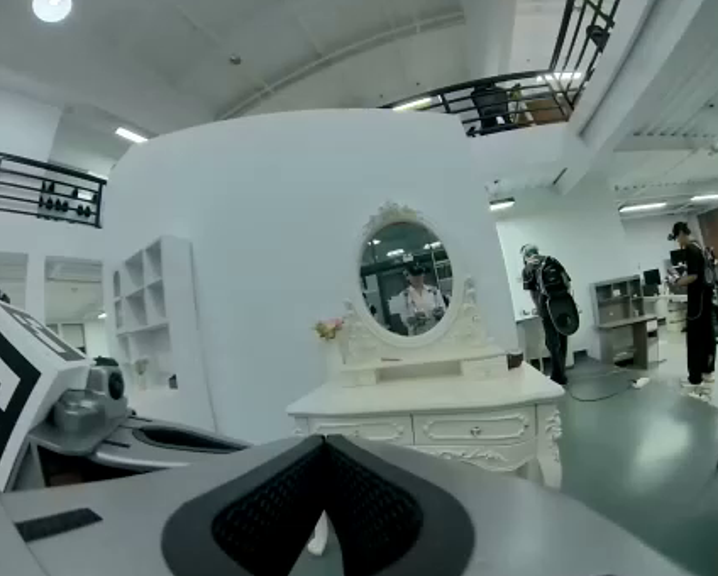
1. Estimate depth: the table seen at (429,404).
0.77 m
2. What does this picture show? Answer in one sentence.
A gripper's view of a large indoor space with a white dressing table and oval mirror against a white wall, and people standing on the right.
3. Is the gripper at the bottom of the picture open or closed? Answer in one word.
Closed
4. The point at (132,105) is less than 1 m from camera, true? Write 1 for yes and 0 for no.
0
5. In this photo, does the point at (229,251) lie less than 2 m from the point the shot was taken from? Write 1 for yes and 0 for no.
1
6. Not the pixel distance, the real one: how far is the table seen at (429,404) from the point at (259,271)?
1.21 m
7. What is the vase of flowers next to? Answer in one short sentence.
The vase of flowers in the middle is next to the oval mirror.
